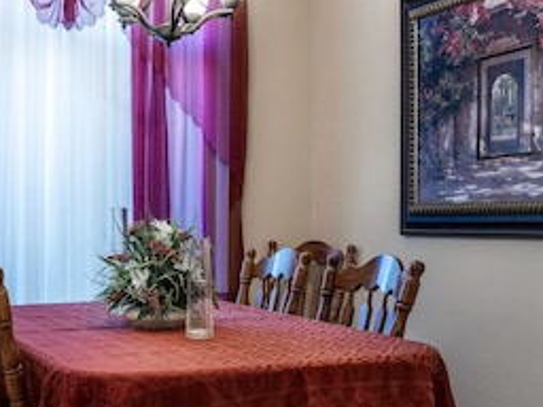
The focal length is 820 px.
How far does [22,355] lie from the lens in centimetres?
214

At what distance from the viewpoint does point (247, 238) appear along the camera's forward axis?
4499 mm

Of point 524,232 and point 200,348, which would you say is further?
point 524,232

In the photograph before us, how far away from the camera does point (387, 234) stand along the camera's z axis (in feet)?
13.5

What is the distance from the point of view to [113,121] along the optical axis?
409cm

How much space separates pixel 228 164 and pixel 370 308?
5.77 feet

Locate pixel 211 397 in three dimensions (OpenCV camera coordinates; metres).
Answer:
(-0.14, 0.45, 1.88)

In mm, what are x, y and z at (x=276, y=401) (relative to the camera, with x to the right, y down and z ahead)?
(9, 476, 1970)

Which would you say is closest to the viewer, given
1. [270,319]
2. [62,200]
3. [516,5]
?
[270,319]

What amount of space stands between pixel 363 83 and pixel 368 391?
247 cm

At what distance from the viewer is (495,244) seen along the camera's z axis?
3484 mm

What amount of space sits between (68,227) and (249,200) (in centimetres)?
103

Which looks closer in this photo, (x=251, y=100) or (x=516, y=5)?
(x=516, y=5)

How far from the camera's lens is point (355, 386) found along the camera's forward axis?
6.76ft

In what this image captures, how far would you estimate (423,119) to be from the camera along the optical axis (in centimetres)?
383

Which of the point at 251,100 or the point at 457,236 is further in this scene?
the point at 251,100

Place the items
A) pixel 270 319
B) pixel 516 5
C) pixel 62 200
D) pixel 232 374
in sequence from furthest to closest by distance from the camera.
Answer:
pixel 62 200, pixel 516 5, pixel 270 319, pixel 232 374

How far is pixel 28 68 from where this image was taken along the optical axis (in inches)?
154

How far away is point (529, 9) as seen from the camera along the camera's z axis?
3.30 meters

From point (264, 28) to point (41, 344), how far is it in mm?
2790

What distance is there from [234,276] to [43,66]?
1.48 metres

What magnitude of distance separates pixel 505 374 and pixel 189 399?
76.6 inches

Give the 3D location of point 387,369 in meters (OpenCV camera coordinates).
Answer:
(0.28, 0.42, 2.10)
